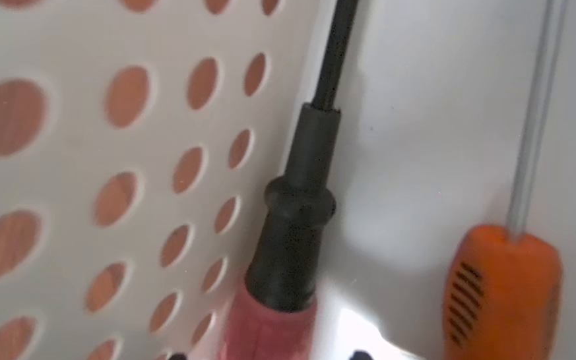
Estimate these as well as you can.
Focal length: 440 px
Query: whether the spot at (139, 155) is farther from the viewer than the spot at (225, 163)
Format: JSON
Result: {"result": false}
Query: What distance separates the spot at (179, 136) from the camera, in cm? Format: JSON
Result: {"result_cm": 7}
Query: I need to know which of the spot at (511, 97) and the spot at (2, 6) is farther from the camera. Format: JSON
Result: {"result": "spot at (511, 97)"}
Query: Quick sanity check: the spot at (161, 308) more than 6 cm out from the camera? Format: JSON
Result: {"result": true}
